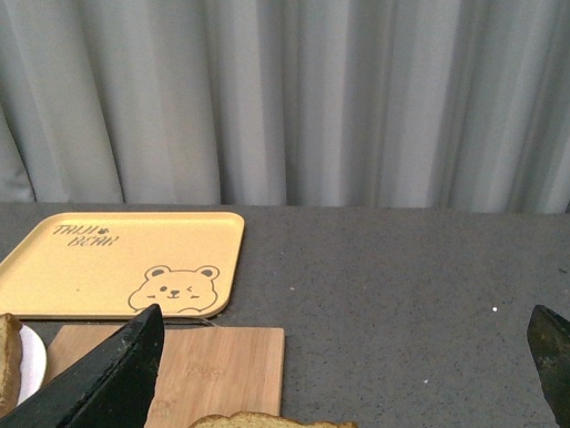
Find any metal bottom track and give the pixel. metal bottom track not found
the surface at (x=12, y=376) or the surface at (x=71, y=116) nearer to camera surface at (x=12, y=376)
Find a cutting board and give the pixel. (x=224, y=372)
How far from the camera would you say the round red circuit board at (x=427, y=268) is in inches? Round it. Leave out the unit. no round red circuit board in this image
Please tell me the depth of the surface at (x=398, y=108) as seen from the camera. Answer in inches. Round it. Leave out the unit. 26
